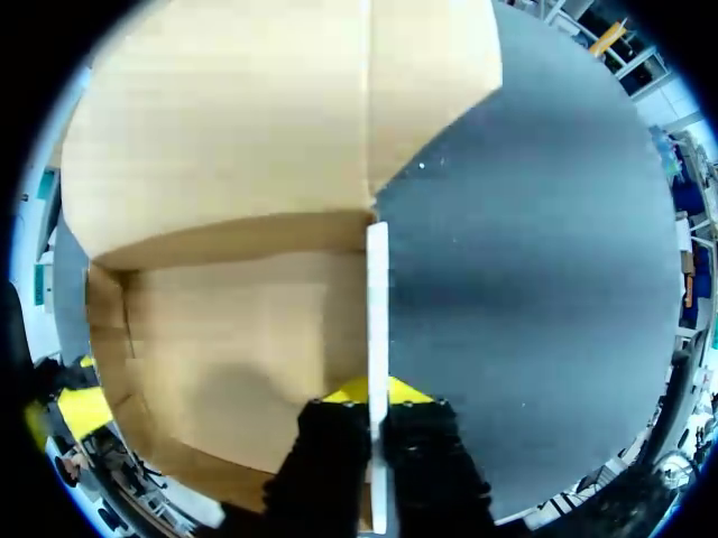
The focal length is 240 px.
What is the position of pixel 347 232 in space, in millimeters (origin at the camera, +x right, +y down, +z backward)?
(-13, -25, -106)

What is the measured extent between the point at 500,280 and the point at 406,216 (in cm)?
5.8

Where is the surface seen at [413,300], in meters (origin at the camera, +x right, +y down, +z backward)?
(0.018, 0.006, -0.108)

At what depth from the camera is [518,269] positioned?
108 mm

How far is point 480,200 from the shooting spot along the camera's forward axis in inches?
4.24

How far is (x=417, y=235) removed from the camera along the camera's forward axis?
0.353 ft

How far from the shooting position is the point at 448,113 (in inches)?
4.20

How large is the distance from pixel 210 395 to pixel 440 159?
187 mm

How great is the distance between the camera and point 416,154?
0.352 feet

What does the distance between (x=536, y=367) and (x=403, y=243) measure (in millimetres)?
107

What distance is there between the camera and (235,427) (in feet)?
0.344

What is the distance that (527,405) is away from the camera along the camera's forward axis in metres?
0.110

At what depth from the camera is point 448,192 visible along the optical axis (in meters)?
0.107

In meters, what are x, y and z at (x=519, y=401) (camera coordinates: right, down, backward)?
(0.087, 0.069, -0.110)

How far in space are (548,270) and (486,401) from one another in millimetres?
82

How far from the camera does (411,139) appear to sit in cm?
10.7

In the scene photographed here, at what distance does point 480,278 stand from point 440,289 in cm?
2.2

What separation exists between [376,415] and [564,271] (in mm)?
132
